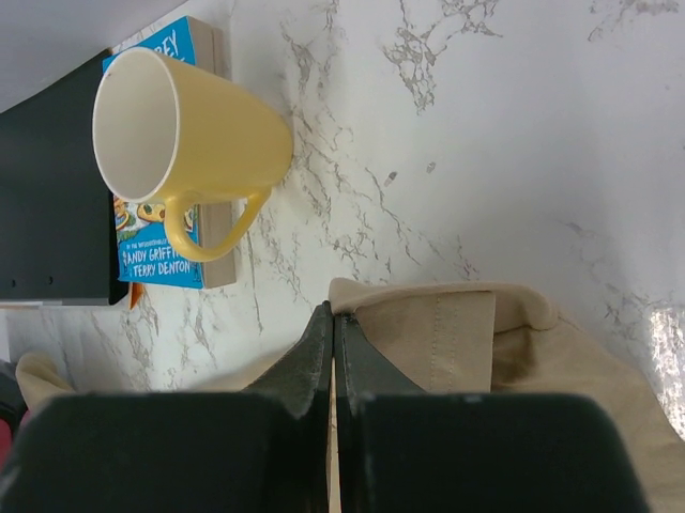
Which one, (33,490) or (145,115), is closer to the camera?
(33,490)

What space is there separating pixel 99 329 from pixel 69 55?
11.01 inches

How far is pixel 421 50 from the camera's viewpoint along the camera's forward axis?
9.39 inches

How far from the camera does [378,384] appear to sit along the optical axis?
3.19 inches

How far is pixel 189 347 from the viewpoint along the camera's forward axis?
1.229ft

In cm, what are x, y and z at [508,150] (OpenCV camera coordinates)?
(8.8, -5.6, 21.9)

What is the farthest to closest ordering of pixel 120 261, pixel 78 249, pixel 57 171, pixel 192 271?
pixel 57 171
pixel 78 249
pixel 120 261
pixel 192 271

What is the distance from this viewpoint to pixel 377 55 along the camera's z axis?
25.3 cm

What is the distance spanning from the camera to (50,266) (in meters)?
0.437

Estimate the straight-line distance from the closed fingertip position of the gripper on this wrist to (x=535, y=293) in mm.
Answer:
112

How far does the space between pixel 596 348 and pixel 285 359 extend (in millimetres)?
174

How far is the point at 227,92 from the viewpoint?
234 millimetres

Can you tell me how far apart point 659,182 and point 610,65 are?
5.8cm

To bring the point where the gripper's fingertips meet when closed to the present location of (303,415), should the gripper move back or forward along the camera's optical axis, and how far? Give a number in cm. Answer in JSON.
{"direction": "back", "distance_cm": 10.6}

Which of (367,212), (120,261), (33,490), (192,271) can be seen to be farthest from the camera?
(120,261)

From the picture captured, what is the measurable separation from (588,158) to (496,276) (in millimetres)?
73

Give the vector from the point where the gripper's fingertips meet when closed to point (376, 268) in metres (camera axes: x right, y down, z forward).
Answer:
(0.025, -0.014, 0.118)

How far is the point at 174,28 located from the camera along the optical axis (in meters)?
0.304

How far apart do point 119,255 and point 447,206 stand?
0.302 meters

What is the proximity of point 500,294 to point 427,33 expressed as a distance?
151mm

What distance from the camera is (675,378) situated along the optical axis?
190 millimetres

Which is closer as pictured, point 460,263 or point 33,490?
point 33,490

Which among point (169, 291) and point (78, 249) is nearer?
point (169, 291)

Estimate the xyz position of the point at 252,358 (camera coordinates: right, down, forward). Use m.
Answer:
(-0.071, 0.081, 0.334)

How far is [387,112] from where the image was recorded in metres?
0.253

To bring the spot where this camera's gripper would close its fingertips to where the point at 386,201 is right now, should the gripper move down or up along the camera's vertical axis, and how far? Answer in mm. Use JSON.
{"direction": "up", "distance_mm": 55}

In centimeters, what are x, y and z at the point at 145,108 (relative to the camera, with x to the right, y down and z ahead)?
(-11.4, -8.7, 24.3)
